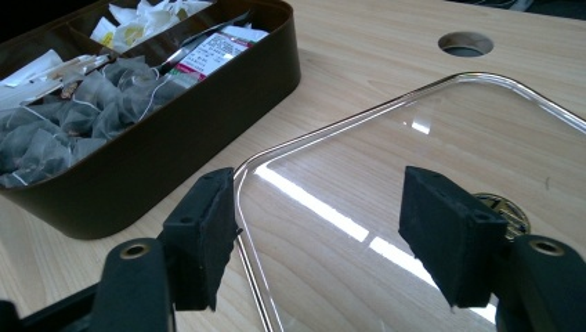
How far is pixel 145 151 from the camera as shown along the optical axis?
19.5 centimetres

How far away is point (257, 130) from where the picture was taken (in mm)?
258

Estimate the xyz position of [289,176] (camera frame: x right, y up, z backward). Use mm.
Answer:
(-2, -8, -220)

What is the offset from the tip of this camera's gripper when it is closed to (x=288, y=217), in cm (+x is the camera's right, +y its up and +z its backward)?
(-1.2, -2.8, -8.6)

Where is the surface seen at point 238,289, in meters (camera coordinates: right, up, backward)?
(-0.031, -0.071, -0.173)

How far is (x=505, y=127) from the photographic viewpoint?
222 millimetres

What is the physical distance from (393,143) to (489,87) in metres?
0.10

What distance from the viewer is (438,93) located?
0.26m

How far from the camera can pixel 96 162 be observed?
0.569 feet

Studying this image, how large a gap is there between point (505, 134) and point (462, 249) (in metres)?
0.19

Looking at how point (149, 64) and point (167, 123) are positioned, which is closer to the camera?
point (167, 123)

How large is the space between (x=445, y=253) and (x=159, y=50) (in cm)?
30.8

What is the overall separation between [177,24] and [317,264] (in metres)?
0.27

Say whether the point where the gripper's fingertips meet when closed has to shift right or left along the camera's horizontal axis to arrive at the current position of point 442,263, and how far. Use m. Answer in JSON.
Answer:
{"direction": "right", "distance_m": 0.029}

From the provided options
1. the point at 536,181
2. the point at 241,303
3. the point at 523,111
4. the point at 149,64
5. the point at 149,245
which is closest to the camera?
the point at 149,245

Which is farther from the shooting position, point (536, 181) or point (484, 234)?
point (536, 181)

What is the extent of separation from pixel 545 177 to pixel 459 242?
0.17 metres

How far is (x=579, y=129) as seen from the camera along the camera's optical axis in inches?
8.31

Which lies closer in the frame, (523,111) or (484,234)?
(484,234)

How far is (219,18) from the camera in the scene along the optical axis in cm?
32.9

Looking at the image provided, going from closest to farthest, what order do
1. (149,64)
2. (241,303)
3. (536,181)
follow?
(241,303)
(536,181)
(149,64)

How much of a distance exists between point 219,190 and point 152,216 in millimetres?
156

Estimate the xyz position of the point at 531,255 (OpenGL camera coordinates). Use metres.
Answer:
(0.048, -0.018, -0.060)

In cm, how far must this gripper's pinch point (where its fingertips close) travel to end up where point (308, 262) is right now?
8.2

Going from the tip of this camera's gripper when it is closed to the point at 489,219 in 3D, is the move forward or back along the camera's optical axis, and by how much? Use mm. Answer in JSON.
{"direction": "back", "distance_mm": 46}

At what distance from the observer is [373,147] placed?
0.23m

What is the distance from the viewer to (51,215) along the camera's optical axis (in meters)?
0.18
